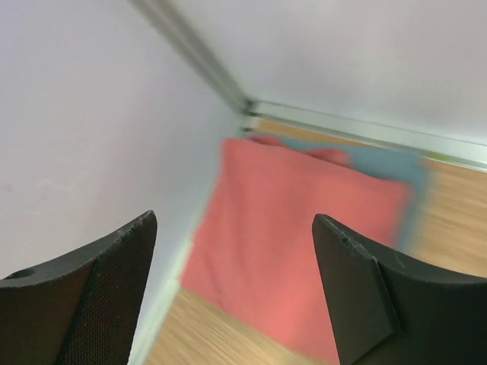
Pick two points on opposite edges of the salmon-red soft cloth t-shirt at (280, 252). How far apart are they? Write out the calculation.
Real span ~ 23.6 cm
Opposite edges: (247, 324), (329, 149)
Span in the image = sqrt((329 - 247)**2 + (324 - 149)**2) = 193 px
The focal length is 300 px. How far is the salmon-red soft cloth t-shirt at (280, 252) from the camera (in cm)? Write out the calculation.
Depth = focal length * real span / span in the image = 300 * 23.6 / 193 = 36.7 cm
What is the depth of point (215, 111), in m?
0.48
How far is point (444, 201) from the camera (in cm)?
32.9
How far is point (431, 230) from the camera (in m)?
0.33
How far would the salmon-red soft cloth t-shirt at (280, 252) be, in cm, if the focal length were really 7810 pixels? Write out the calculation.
Depth = focal length * real span / span in the image = 7810 * 23.6 / 193 = 955.0 cm
